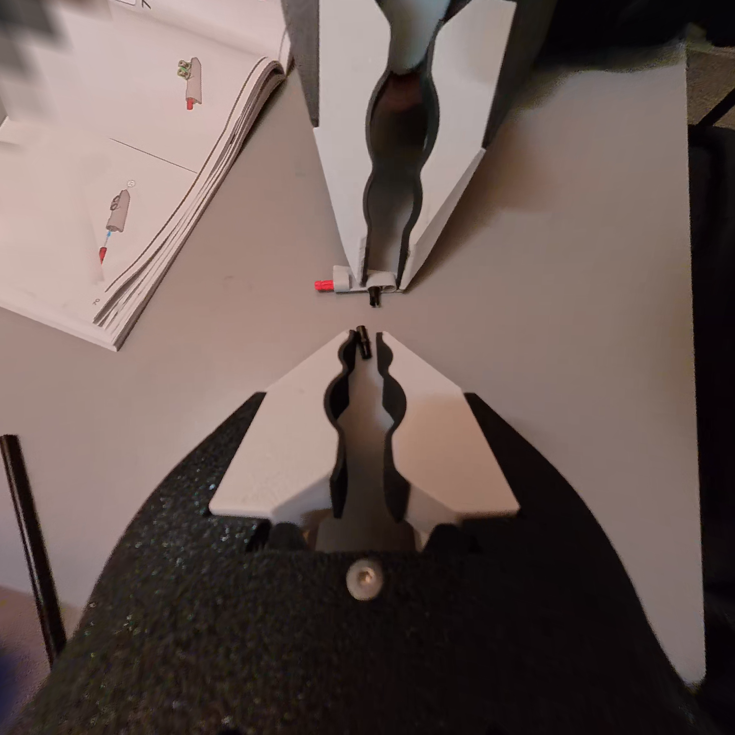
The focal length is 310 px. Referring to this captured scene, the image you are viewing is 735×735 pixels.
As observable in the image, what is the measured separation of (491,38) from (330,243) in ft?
0.326

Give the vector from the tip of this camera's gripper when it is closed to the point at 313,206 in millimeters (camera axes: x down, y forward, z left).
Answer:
(-76, 21, 30)

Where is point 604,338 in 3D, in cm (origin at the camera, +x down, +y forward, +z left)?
(-1.5, 15.7, -12.1)

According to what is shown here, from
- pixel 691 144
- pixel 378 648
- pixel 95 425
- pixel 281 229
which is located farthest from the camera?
pixel 691 144

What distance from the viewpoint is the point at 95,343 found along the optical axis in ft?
0.490

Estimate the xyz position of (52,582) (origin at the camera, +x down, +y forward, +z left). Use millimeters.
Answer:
(86, 124, 127)

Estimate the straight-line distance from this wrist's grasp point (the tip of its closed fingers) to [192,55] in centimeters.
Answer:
19.5

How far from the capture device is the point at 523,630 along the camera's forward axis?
0.045 m

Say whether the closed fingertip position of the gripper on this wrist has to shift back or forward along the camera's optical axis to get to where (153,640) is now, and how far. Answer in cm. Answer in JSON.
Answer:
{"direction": "back", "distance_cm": 10.9}

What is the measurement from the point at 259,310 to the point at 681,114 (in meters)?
0.289

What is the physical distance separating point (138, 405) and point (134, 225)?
0.321 ft

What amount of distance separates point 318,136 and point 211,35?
160 mm

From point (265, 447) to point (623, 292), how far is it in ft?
0.634

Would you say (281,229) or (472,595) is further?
(281,229)

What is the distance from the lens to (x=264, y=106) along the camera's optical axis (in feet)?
0.625

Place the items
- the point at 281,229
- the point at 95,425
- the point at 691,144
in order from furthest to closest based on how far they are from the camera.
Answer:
the point at 691,144
the point at 281,229
the point at 95,425

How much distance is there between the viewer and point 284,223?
0.558ft

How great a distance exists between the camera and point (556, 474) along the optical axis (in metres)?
0.072

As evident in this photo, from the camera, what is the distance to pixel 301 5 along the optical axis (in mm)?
104

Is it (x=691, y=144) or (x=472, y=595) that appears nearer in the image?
(x=472, y=595)

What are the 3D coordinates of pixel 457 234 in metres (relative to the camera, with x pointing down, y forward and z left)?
(-0.074, 0.171, -0.050)

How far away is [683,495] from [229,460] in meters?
0.191

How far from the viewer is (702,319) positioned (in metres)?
0.190

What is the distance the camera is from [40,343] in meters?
0.149

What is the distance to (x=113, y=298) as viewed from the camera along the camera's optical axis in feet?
0.499

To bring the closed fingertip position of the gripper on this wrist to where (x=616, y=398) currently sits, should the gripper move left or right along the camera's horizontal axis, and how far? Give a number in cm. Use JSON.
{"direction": "right", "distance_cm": 12.1}

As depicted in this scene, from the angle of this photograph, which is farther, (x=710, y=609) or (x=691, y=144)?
(x=691, y=144)
